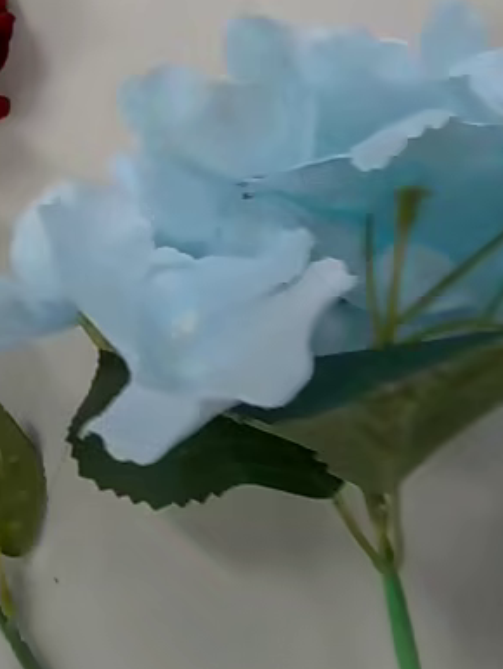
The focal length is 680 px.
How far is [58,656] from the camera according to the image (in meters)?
0.235

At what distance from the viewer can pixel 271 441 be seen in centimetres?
16.4

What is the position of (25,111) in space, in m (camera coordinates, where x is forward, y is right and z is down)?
(0.253, -0.088, -0.087)

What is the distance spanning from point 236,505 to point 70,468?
64mm

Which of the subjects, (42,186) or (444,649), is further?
(42,186)

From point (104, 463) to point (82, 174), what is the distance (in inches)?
4.42

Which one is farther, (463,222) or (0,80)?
(0,80)

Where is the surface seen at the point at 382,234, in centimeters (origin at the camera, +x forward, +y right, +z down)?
(16.4, 3.1, -2.4)

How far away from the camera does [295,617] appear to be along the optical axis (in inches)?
7.90

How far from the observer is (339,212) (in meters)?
0.161

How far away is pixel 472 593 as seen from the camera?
7.16 inches

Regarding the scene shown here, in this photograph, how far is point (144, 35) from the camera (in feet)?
0.760

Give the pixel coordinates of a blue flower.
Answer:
(287, 227)

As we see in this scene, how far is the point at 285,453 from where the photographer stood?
0.163m

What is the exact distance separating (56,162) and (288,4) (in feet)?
0.327

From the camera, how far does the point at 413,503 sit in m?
0.189

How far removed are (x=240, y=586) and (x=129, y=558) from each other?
0.040 metres

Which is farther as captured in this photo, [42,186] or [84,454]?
[42,186]
